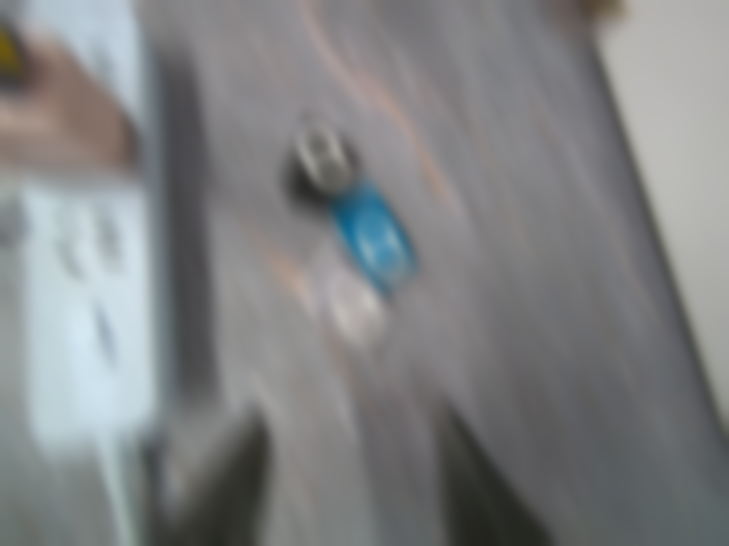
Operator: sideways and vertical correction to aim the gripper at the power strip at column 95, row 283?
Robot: 10.1 cm to the left; 2.7 cm up.
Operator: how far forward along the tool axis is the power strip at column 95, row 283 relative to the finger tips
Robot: About 4.2 cm.
